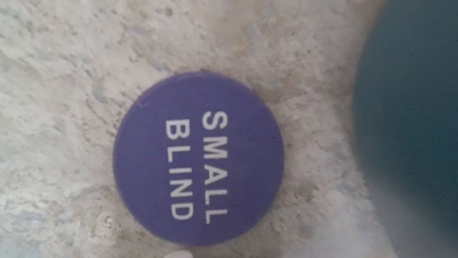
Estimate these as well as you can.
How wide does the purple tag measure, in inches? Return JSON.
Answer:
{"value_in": 1.8}
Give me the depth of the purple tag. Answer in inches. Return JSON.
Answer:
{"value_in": 3.0}
